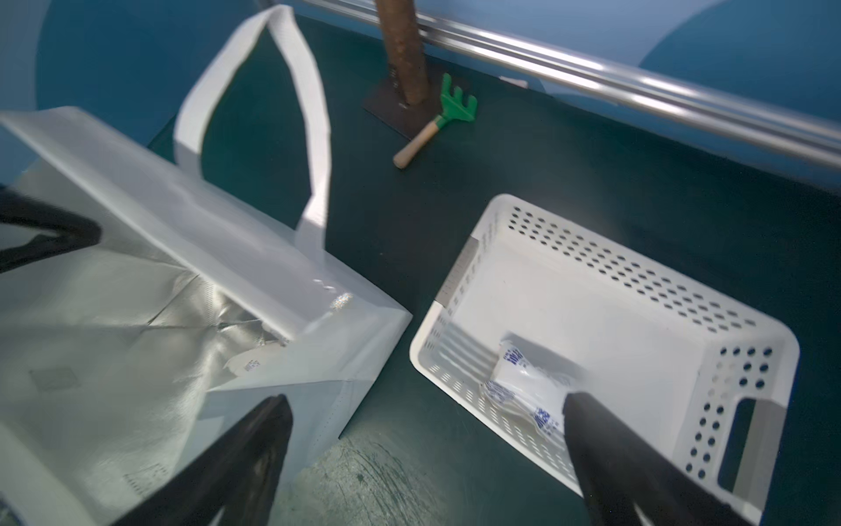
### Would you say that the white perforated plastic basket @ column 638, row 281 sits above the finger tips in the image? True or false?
True.

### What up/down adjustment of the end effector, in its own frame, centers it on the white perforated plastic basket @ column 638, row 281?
9.6 centimeters down.

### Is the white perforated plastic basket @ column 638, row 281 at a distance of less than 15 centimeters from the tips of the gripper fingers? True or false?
False.

